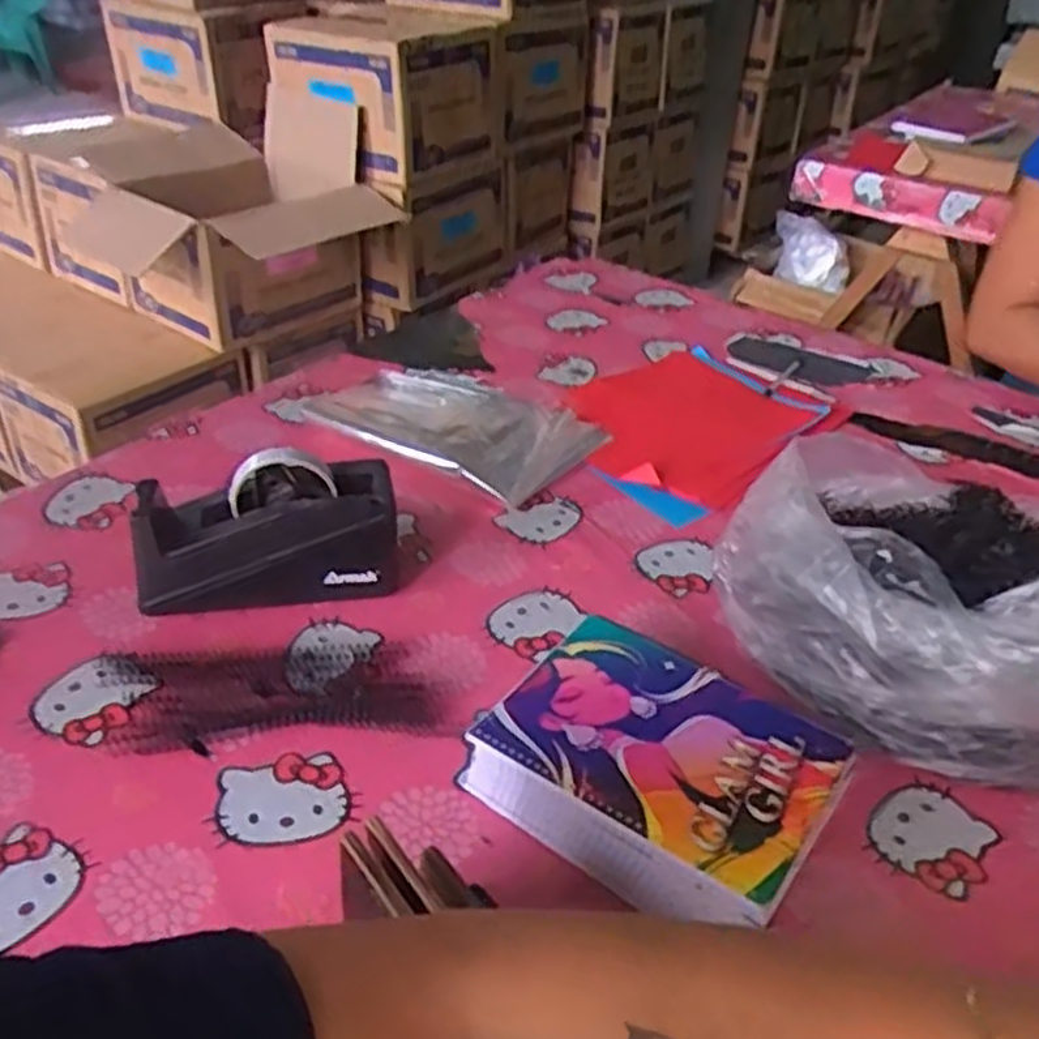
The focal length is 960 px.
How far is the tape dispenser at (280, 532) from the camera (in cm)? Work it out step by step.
Endpoints: (130, 540), (396, 517)
Real span ≈ 21.0 cm
Apparent span = √((396 - 130)² + (540 - 517)²) = 267 px
Depth = focal length · real span / apparent span = 960 · 21.0 / 267 = 75.5 cm
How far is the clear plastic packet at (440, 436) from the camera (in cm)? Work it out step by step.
Endpoints: (302, 404), (607, 440)
Real span ≈ 31.9 cm
Apparent span = √((607 - 302)² + (440 - 404)²) = 307 px
Depth = focal length · real span / apparent span = 960 · 31.9 / 307 = 99.8 cm
